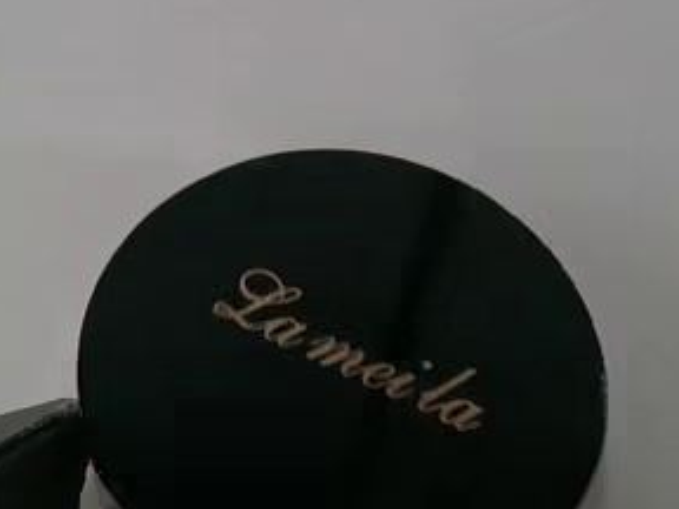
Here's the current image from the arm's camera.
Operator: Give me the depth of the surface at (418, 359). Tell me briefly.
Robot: It's 0.091 m away.
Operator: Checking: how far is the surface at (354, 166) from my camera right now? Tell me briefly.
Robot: Looks like 0.103 m.
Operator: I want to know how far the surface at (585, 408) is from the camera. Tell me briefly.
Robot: Roughly 0.090 m from the viewpoint.
